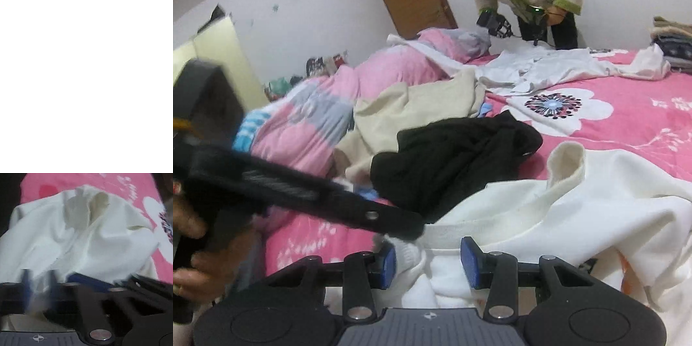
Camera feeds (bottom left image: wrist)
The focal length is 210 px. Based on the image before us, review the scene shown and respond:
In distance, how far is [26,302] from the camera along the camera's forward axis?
0.10 meters

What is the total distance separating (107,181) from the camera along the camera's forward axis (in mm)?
453

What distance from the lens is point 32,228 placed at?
0.21 metres

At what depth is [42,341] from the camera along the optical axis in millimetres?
63

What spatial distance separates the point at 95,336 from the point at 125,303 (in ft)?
0.09

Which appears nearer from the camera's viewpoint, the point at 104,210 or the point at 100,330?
the point at 100,330

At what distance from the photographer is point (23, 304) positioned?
0.10 metres

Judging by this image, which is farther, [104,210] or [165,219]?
[165,219]

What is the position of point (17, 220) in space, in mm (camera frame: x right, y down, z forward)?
(-76, -43, 221)

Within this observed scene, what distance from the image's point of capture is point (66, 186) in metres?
0.36

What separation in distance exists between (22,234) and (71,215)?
0.214 feet

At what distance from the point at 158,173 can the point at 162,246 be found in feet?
3.19

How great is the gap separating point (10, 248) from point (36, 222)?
0.04m

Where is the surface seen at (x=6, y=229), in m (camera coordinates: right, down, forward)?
(-0.090, -0.033, 0.223)

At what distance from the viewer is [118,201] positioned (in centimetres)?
24.0

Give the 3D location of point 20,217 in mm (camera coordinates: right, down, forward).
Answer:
(-73, -47, 223)

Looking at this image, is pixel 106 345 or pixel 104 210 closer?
pixel 106 345

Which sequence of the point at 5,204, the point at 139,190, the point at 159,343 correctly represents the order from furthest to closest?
the point at 139,190 → the point at 5,204 → the point at 159,343

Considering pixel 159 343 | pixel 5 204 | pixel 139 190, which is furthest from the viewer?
pixel 139 190

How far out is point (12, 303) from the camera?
9.2 cm

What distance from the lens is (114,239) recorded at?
21.9 cm

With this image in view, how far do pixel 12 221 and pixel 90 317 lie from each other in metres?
0.18

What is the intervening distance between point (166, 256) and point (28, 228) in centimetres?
36.2
